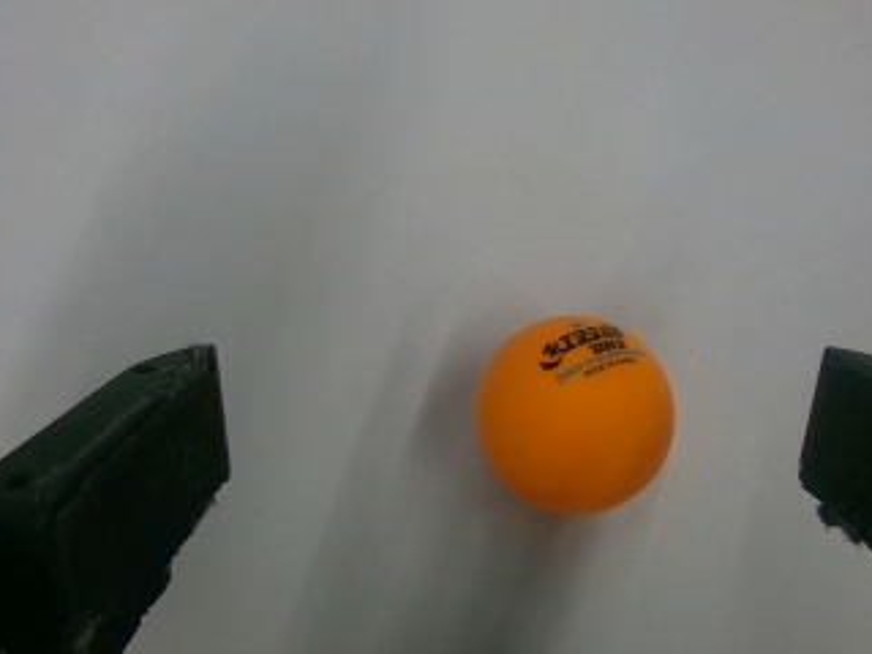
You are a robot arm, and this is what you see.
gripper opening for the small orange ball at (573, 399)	39 mm.
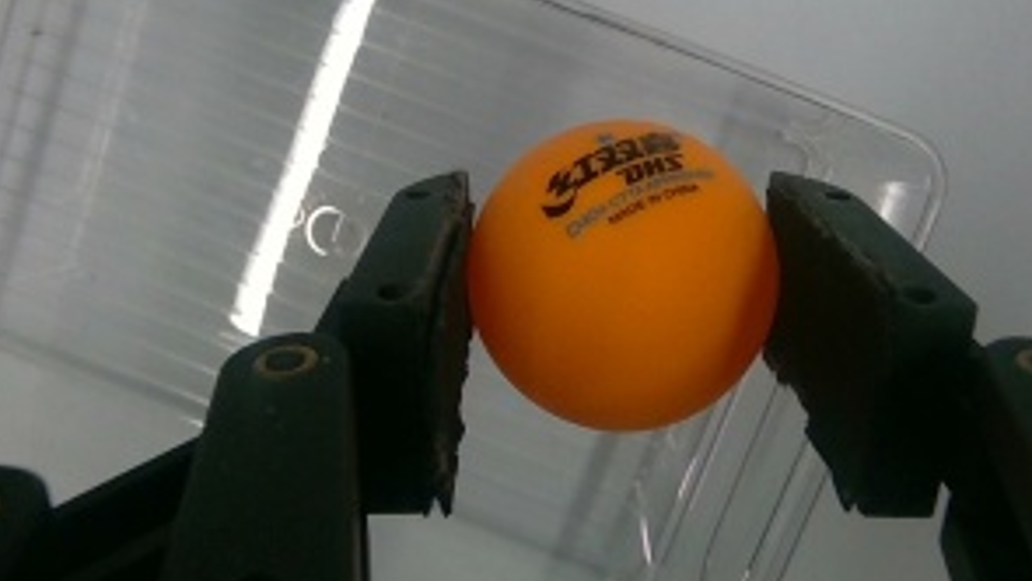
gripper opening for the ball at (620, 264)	34 mm.
